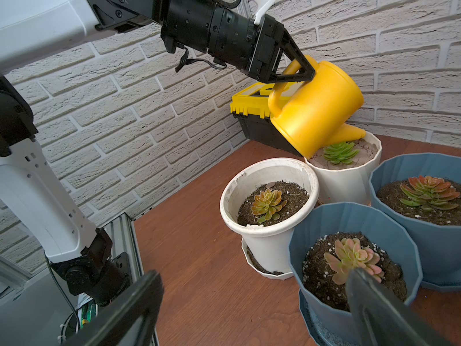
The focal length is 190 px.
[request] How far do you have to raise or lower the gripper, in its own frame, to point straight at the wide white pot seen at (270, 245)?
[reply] It's 0.138 m down in the gripper's frame.
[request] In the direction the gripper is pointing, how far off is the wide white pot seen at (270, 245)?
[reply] Estimated 0.153 m.
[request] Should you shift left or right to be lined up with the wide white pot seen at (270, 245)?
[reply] The answer is right.
